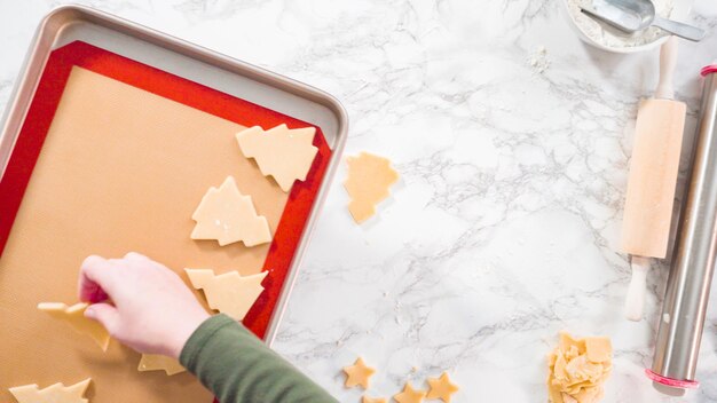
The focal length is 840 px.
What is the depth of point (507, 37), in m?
1.024
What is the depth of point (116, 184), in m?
0.865
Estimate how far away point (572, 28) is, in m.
1.010
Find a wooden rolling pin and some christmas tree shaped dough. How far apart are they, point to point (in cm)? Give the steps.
Wooden rolling pin: at (652, 179), depth ≈ 99.4 cm
Christmas tree shaped dough: at (228, 290), depth ≈ 87.7 cm
Difference in the image plane ≈ 49.8 cm
Depth difference = 99.4 - 87.7 = 11.7 cm
Distance = √(difference in the image plane² + depth difference²) = √(49.8² + 11.7²) = 51.2 cm
